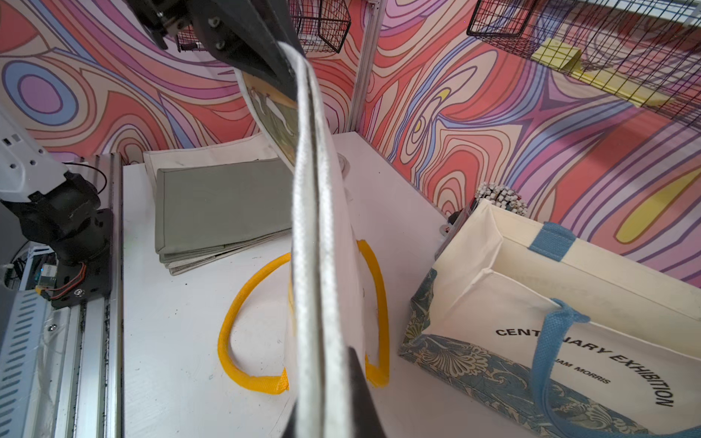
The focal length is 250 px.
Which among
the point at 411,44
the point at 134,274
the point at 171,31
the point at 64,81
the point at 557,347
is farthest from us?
the point at 411,44

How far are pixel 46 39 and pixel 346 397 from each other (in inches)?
31.03

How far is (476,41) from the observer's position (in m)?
0.572

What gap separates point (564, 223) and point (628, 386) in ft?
0.950

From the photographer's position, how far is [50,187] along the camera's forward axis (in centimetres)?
32.8

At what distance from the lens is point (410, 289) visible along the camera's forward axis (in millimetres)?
513

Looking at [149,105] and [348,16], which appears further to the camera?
[348,16]

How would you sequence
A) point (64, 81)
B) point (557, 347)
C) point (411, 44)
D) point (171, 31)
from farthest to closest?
point (411, 44), point (64, 81), point (557, 347), point (171, 31)

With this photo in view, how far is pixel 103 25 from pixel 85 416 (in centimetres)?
64.7

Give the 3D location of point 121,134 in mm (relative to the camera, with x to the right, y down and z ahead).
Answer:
(-579, -199, 598)

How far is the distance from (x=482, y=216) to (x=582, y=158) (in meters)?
0.301

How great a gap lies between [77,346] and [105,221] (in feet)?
0.746

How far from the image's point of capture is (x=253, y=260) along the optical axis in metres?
0.480

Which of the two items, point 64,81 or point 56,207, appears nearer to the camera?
point 56,207

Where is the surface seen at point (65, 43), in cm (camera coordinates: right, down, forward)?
(-56.7, -32.5, 46.4)

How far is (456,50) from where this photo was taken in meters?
0.610

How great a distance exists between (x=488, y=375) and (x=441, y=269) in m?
0.155

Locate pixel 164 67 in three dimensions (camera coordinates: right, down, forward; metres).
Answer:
(-0.443, -0.335, 0.569)

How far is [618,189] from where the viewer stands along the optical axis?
0.445m

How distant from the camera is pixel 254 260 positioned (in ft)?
1.579

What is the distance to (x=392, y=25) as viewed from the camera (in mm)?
735

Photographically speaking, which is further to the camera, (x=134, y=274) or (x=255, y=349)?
(x=134, y=274)

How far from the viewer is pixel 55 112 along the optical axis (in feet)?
1.666
